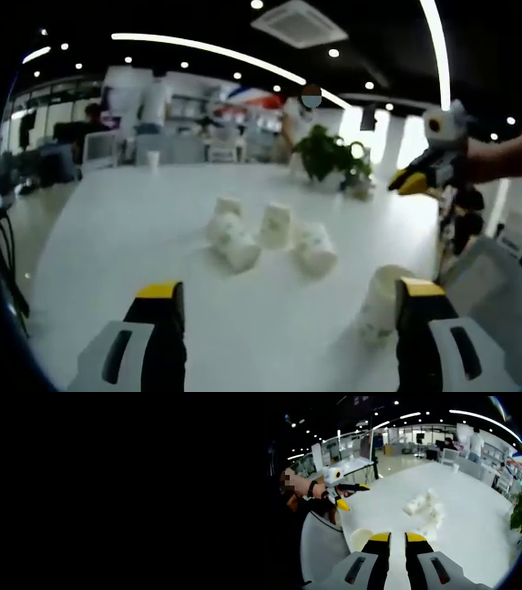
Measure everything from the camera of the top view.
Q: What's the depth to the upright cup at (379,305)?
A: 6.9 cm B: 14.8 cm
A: B
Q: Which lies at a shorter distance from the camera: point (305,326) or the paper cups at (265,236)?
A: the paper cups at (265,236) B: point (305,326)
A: B
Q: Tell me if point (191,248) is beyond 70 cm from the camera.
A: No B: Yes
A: A
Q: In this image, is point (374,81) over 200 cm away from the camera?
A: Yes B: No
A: A
